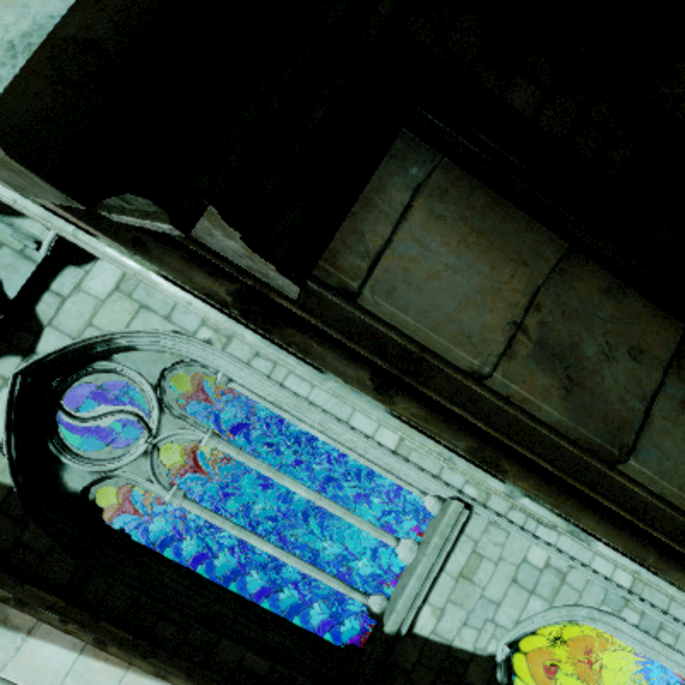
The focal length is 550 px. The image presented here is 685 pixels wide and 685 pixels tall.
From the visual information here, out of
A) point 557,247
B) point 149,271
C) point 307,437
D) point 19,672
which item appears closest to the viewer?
point 557,247

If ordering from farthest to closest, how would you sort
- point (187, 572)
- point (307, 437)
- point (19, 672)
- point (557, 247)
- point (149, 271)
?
point (307, 437), point (187, 572), point (19, 672), point (149, 271), point (557, 247)

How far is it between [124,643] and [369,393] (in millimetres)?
6265

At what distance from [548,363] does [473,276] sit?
0.32 meters

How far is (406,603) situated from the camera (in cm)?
690

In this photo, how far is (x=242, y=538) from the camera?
7135 millimetres

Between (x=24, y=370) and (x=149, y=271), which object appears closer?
(x=149, y=271)

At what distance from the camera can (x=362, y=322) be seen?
5.07 feet

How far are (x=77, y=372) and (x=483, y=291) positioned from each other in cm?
656

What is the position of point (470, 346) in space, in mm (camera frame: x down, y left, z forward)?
(11, -348, 1451)

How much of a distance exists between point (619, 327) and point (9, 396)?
6687mm

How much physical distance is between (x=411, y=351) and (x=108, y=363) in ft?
20.4

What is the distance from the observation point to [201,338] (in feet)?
22.4

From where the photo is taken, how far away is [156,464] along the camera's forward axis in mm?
7042

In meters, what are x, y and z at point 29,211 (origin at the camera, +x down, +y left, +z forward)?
(-0.73, 1.72, 3.20)

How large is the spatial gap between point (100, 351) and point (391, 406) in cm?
608

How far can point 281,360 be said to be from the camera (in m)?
3.03

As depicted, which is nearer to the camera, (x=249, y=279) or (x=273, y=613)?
(x=249, y=279)

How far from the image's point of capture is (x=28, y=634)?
606 centimetres

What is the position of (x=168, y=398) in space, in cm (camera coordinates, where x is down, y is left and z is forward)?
(70, 215, 711)

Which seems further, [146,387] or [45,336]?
[146,387]

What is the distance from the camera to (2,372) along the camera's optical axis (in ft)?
21.3

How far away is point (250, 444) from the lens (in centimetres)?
1498
